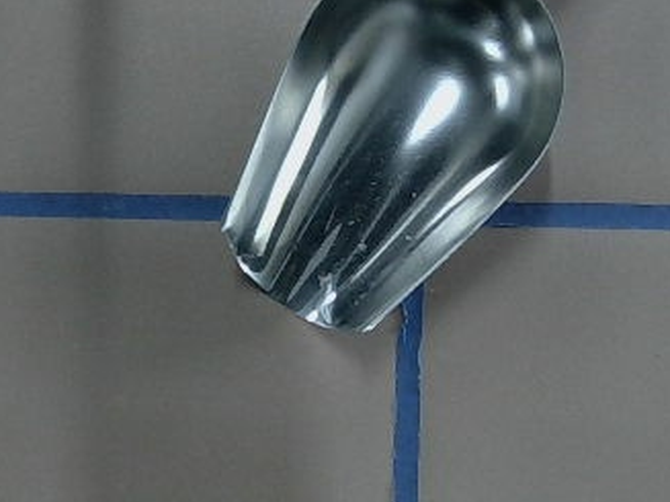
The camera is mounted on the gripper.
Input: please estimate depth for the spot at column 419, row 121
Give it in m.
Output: 0.346 m
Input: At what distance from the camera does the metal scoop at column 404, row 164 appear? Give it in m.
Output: 0.347 m
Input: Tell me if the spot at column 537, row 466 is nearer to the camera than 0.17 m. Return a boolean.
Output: false
